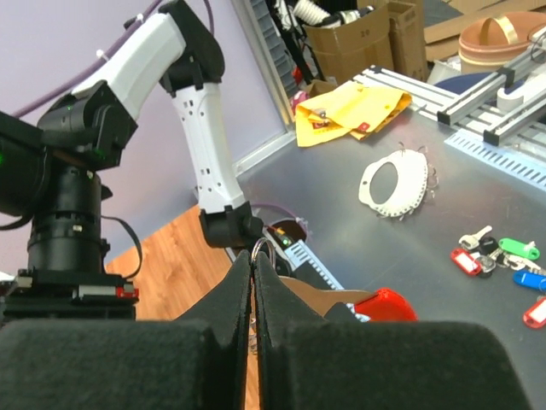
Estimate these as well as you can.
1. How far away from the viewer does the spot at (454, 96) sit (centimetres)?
Approximately 80.2cm.
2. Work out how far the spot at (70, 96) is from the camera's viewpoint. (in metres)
I'd estimate 0.357m.
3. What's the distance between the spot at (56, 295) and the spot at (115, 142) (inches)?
roughly 5.7in
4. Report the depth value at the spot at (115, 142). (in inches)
Roughly 13.2in from the viewpoint.
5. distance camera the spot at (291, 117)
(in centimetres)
Estimated at 92.4cm.
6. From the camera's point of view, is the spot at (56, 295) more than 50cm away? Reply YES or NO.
NO
